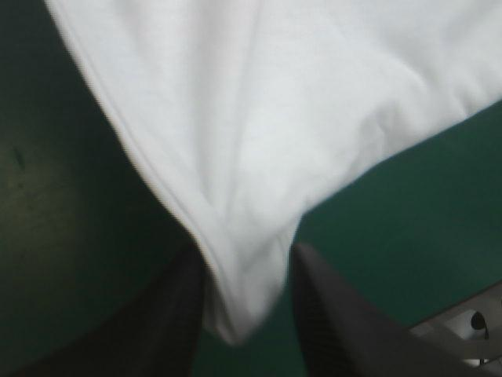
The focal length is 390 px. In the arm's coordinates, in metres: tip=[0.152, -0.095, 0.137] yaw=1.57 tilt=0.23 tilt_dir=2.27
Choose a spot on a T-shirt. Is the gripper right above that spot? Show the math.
T-shirt: at (274, 118)
Spot straight below the gripper: (231, 219)
Gap right in the image ≈ 0.023 m
Gap up in the image ≈ 0.041 m
Image right, in the arm's axes = (cos(yaw), sin(yaw)) = (cos(1.57), sin(1.57)) = (0.001, 1.000)
Image up, in the arm's axes = (-sin(yaw), cos(yaw)) = (-1.000, 0.001)
Move = gap right × image right + gap up × image up = 0.023 × (0.001, 1.000) + 0.041 × (-1.000, 0.001) = (-0.041, 0.023) m
New position = tip + move = (0.152, -0.095) + (-0.041, 0.023) = (0.111, -0.072) m
Length of the move = √((-0.041)² + 0.023²) = 0.047 m
Lined up (within 0.02 m)? 0.047 ≥ 0.02, so no
